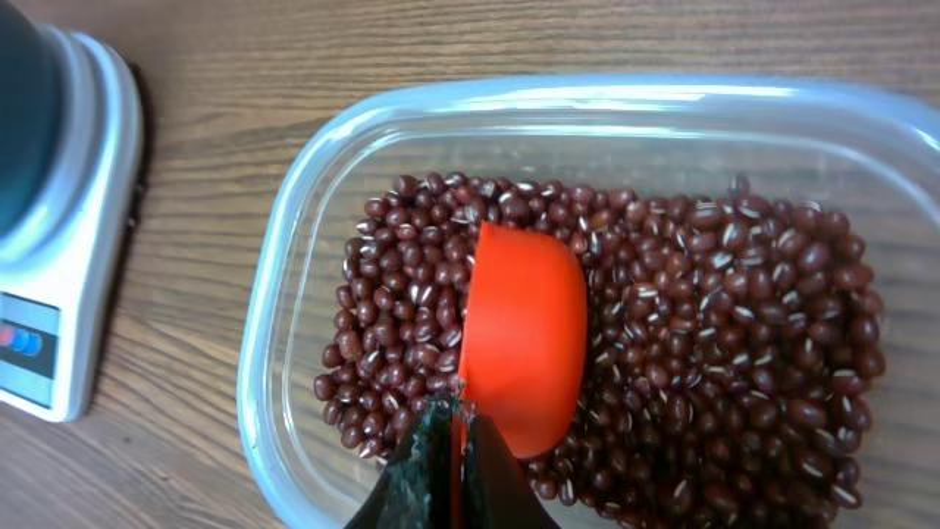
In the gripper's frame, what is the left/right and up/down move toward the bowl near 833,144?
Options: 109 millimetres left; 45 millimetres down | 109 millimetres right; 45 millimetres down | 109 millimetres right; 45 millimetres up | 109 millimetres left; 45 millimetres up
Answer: 109 millimetres right; 45 millimetres up
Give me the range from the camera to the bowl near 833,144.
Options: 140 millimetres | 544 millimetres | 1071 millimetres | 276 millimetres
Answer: 140 millimetres
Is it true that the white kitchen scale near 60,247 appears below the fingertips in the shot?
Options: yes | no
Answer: no
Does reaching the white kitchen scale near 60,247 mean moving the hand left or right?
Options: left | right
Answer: left
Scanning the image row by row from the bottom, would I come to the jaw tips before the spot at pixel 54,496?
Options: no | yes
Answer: no
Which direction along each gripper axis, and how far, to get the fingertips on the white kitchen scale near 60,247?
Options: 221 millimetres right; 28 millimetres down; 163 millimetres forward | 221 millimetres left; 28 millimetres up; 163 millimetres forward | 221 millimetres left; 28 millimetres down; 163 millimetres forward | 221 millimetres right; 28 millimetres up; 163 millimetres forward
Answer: 221 millimetres left; 28 millimetres down; 163 millimetres forward
